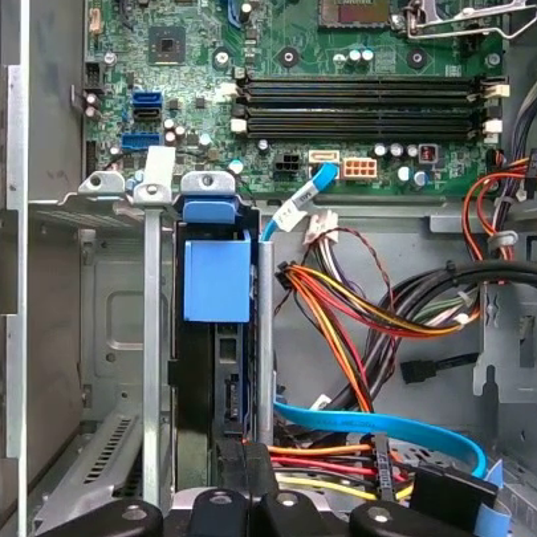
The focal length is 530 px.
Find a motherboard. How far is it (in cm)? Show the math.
Pixel: (257, 55)
Edge pixels: (86, 66), (501, 66)
Apparent size = 501 - 86 = 415 px
Actual size ≈ 24.2 cm
Depth = focal length · actual size / apparent size = 530 · 24.2 / 415 = 30.9 cm
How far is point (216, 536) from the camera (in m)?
0.097
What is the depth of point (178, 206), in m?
0.172
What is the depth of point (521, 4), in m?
0.278
